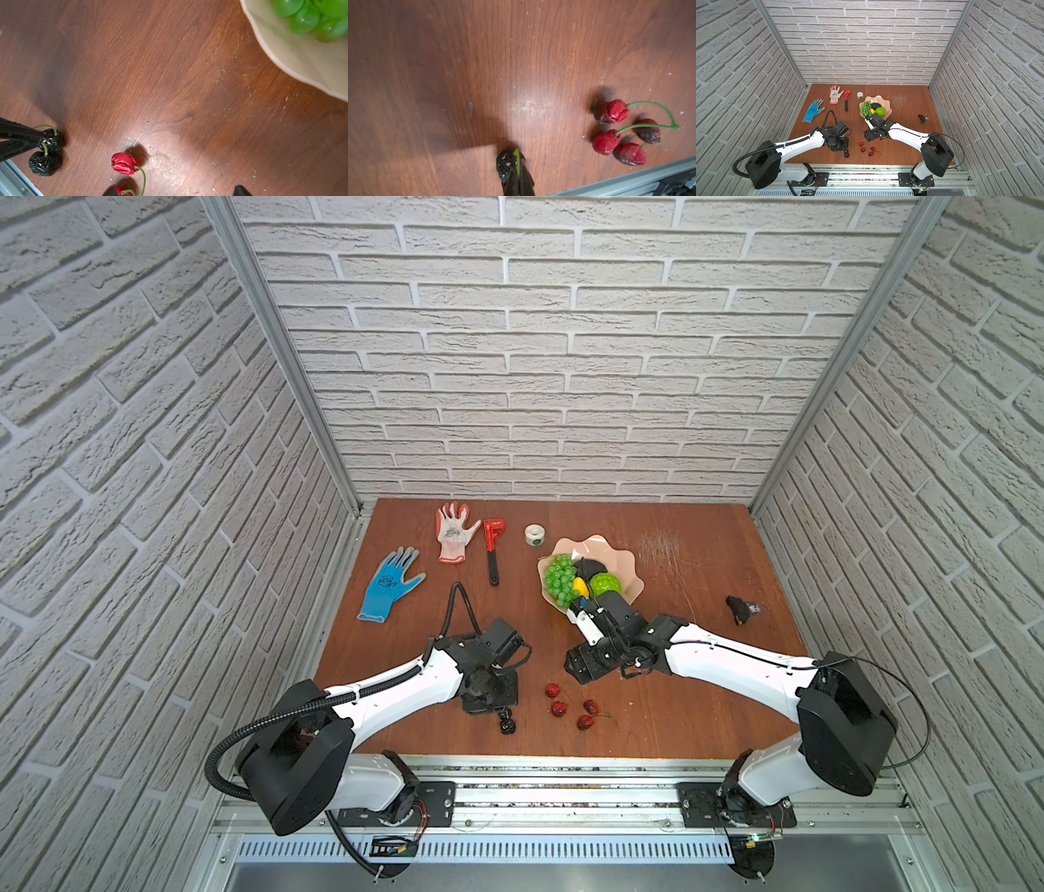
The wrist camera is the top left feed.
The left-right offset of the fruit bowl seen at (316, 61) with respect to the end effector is 4.1 inches right.
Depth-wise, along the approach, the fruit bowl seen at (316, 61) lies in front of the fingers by 1.9 inches.
